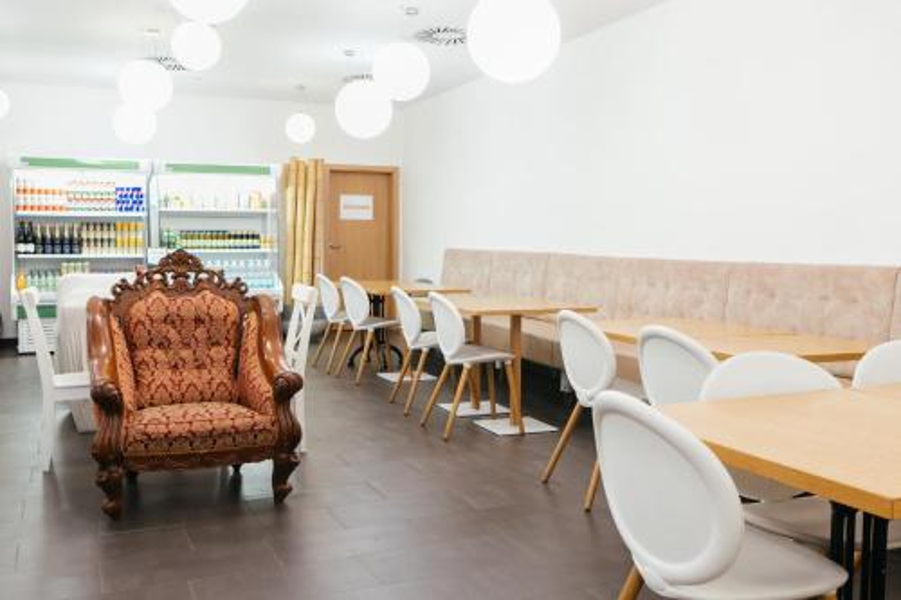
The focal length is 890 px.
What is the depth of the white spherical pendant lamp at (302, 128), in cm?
866.4
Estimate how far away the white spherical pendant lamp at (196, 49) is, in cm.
498.8
